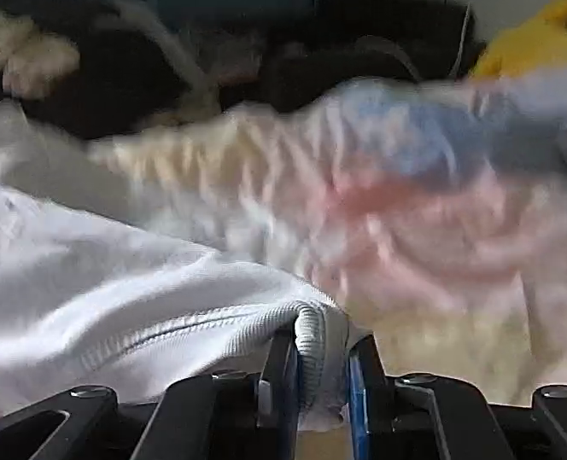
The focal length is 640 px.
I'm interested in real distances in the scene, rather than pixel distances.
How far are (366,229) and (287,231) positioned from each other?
0.07m

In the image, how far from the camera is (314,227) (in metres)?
0.58

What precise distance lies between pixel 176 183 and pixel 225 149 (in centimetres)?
7.7

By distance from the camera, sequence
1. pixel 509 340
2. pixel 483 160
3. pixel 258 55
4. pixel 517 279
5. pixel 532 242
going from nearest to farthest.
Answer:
pixel 509 340 → pixel 517 279 → pixel 532 242 → pixel 483 160 → pixel 258 55

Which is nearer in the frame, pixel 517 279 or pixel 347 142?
pixel 517 279

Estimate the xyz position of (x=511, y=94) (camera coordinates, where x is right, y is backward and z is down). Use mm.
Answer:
(349, -928, -208)

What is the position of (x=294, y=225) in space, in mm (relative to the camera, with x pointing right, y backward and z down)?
(10, -580, -4)

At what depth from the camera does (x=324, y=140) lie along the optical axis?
0.72 metres

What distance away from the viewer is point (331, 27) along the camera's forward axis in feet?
6.29

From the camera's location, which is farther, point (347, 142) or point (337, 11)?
point (337, 11)

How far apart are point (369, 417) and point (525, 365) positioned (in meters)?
0.34

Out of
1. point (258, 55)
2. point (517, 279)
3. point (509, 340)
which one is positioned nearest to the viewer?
point (509, 340)

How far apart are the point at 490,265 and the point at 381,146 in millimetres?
224

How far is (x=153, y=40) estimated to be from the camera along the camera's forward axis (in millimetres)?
1376

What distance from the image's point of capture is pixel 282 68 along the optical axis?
49.10 inches

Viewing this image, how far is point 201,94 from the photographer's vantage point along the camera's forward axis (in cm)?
143.4

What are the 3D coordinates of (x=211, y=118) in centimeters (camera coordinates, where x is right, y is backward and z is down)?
(-15.9, -138.6, -24.4)

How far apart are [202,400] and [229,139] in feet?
2.06

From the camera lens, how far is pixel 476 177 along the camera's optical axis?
0.67m

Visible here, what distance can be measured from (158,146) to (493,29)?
124.0 cm

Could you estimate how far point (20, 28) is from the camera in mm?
1269

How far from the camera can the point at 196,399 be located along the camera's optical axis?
0.09 meters
